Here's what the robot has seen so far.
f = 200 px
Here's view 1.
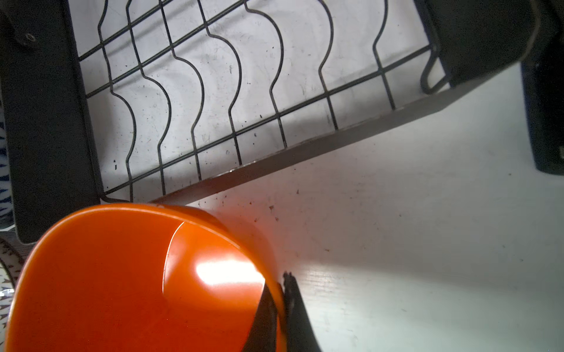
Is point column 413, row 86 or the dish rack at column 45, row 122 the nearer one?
Point column 413, row 86 is closest.
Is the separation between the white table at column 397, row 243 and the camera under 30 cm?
Yes
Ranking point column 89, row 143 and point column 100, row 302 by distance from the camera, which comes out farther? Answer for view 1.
point column 89, row 143
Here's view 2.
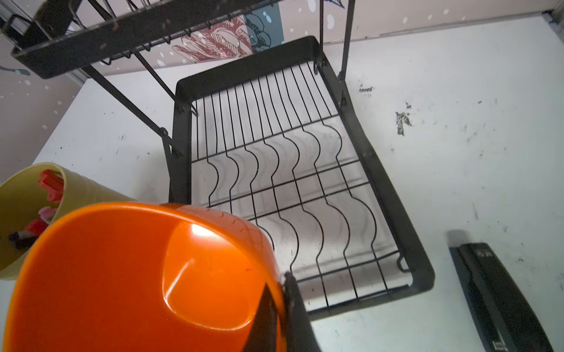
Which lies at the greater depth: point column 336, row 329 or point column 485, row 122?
Point column 485, row 122 is further away.
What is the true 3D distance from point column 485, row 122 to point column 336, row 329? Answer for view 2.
I get 36.9 cm.
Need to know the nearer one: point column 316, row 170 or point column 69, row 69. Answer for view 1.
point column 316, row 170
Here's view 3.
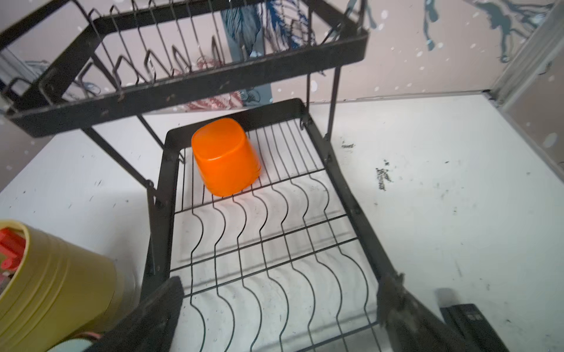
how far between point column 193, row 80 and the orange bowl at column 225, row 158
The distance is about 16.5 cm.
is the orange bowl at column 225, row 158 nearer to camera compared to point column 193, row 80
No
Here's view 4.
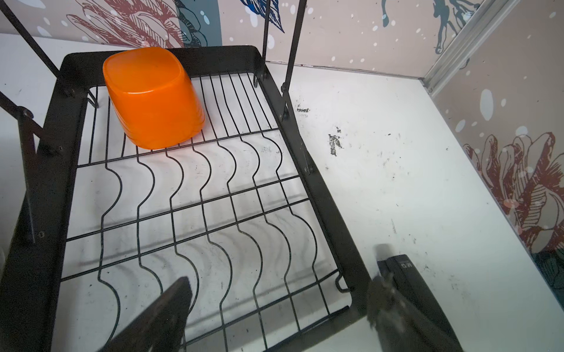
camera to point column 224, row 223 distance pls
Depth: 24.8 cm.
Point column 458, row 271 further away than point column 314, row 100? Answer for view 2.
No
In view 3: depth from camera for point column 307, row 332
About 24.1 cm from the camera.
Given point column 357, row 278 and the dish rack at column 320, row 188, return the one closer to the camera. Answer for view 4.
Point column 357, row 278 is closer.
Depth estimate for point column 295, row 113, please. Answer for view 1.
15.3 cm from the camera.
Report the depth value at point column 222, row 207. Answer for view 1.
16.9 cm, roughly.
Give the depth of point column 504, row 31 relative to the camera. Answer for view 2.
Somewhere near 38.4 cm.
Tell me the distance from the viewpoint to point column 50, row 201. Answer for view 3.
Roughly 41.2 cm from the viewpoint.
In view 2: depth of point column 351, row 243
27.3 cm or so.
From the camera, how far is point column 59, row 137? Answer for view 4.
The camera is 23.2 cm from point column 59, row 137.
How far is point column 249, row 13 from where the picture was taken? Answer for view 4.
Depth: 42.5 cm.
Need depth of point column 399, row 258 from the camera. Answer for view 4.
It's 24.5 cm away.
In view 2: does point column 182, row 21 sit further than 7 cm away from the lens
Yes
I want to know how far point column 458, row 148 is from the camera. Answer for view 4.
Point column 458, row 148 sits about 41.2 cm away.
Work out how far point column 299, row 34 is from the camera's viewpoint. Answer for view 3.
Its depth is about 43.9 cm.
